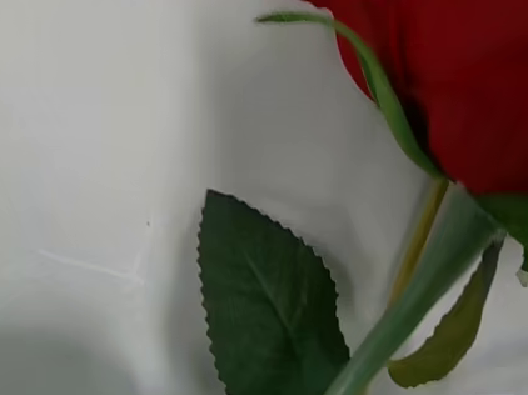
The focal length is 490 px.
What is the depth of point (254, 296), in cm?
11.8
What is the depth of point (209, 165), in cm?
11.4
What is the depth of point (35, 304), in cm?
13.1
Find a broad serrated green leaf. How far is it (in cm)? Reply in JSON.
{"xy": [273, 326], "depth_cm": 11.8}
